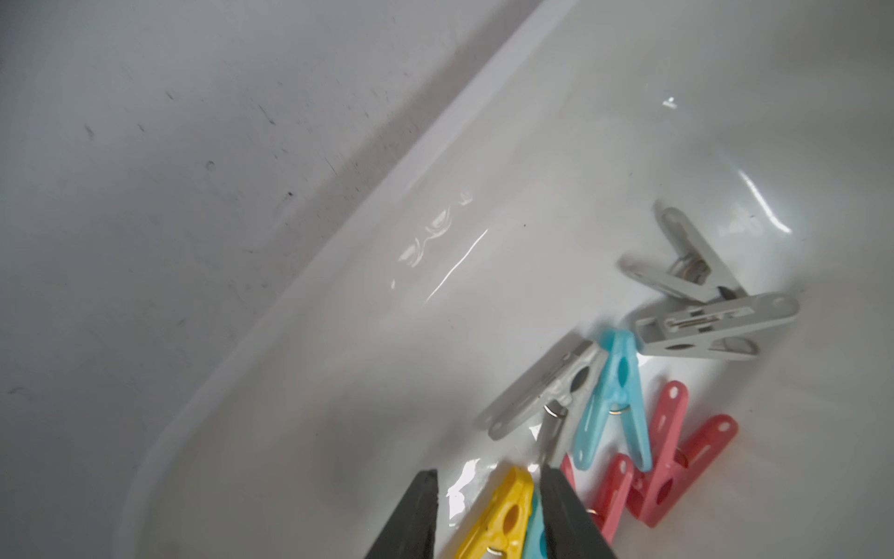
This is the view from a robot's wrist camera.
Q1. After rotating the image 360 degrees, does the yellow clothespin at column 498, row 530 appear to the left of the red clothespin at column 681, row 462?
A1. Yes.

Q2. Would it be false to say the yellow clothespin at column 498, row 530 is to the right of the red clothespin at column 681, row 462 from the camera's view?
A2. Yes.

